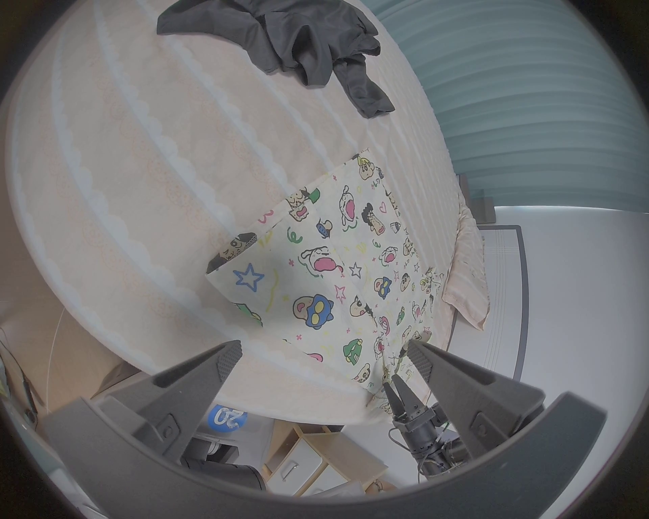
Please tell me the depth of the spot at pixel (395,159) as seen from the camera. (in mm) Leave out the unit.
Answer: 347
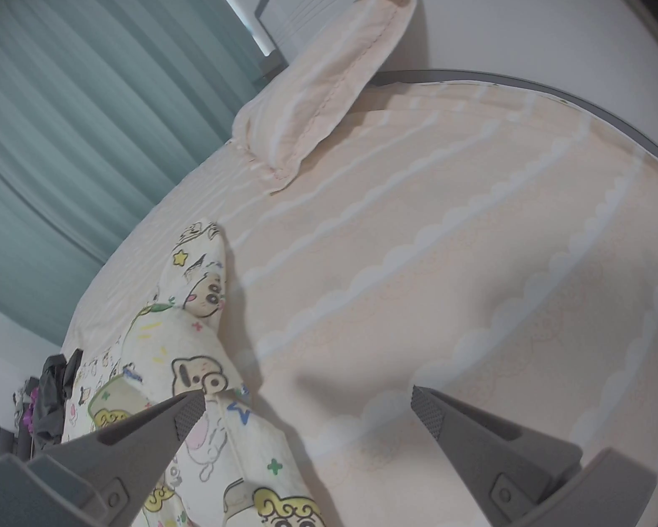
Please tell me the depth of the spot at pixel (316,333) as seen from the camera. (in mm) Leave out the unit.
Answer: 142
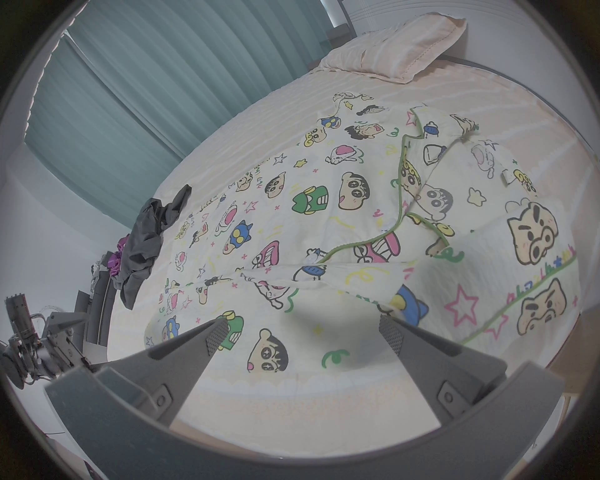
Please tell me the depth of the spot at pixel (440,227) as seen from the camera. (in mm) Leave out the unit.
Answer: 111
